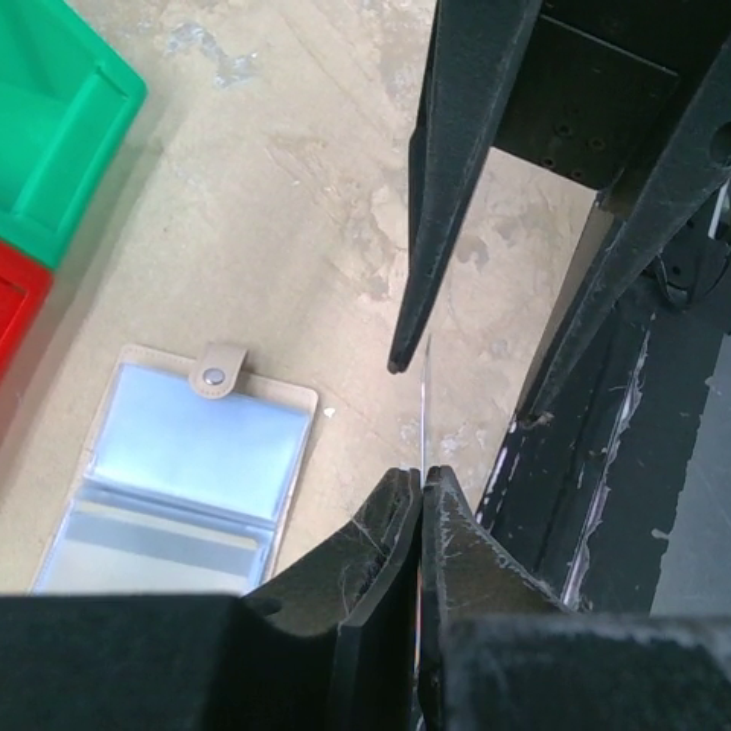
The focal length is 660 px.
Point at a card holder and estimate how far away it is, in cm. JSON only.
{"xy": [191, 472], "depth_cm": 33.1}
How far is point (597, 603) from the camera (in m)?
0.357
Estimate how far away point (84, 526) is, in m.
0.313
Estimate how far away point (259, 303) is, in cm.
36.9
